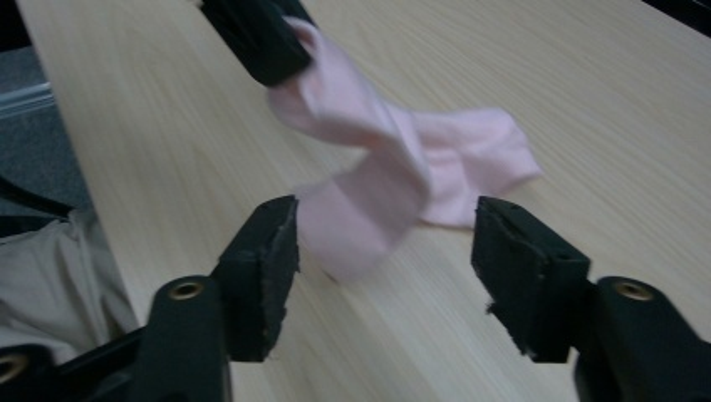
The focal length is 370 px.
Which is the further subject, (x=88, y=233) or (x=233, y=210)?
(x=88, y=233)

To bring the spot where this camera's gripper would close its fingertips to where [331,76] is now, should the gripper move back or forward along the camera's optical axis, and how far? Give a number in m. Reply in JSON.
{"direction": "forward", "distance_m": 0.024}

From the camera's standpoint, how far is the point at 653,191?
0.879 ft

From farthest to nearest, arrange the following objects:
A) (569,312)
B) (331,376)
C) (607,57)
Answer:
(607,57)
(331,376)
(569,312)

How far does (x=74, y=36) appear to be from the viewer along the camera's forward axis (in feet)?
0.98

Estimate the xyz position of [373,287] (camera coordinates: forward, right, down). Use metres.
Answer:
(0.208, 0.010, 0.049)

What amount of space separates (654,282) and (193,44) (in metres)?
0.38

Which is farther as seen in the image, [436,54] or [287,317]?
[436,54]

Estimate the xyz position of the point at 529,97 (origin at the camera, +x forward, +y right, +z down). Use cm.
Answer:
(31.2, 15.0, -8.8)

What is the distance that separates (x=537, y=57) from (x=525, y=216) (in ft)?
1.07

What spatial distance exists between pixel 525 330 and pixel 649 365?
0.083 feet

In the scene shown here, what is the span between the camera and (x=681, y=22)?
1.381 feet

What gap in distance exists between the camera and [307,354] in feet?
0.61

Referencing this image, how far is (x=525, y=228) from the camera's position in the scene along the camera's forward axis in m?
0.08

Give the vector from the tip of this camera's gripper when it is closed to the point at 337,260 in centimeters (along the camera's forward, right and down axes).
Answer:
(8.9, -1.8, 2.7)

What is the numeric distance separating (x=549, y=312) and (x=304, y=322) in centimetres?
14.5

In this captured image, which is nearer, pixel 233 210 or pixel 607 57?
pixel 233 210

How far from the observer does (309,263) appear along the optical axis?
0.21m

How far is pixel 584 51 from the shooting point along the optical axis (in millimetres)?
362

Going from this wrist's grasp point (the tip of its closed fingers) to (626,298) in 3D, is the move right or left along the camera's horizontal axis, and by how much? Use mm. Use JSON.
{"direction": "right", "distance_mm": 39}

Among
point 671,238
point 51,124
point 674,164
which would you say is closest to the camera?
point 671,238

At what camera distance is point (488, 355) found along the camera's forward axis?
0.634 ft

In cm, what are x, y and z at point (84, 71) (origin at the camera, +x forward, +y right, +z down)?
(27.8, -20.8, -10.0)

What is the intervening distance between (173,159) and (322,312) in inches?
5.60

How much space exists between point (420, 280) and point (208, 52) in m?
0.25

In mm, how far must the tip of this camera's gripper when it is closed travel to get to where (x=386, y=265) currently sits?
108

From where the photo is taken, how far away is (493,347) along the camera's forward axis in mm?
196
